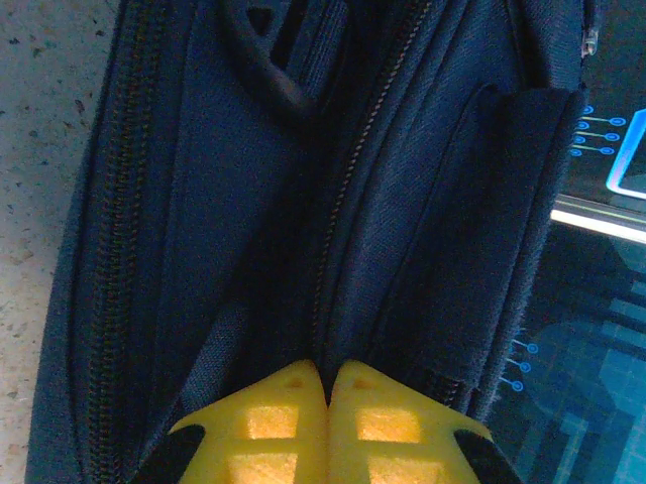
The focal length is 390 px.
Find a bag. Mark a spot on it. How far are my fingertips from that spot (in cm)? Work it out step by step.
Where the fingertips would meet: pixel (328, 385), depth: about 9.3 cm
Bag: pixel (319, 180), depth: about 11.0 cm
Forward = object depth - fingertip depth = 11.0 - 9.3 = 1.7 cm
Right of the fingertips: about -0.2 cm
Down from the fingertips: about -5.1 cm
Straight-line distance = sqrt(forward^2 + right^2 + down^2) = sqrt(1.7^2 + (-0.2)^2 + (-5.1)^2) = 5.4 cm
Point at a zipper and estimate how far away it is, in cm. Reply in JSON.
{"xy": [142, 27], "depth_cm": 7.7}
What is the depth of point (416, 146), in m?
0.103
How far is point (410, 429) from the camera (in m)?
0.069
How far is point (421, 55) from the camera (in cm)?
9.7
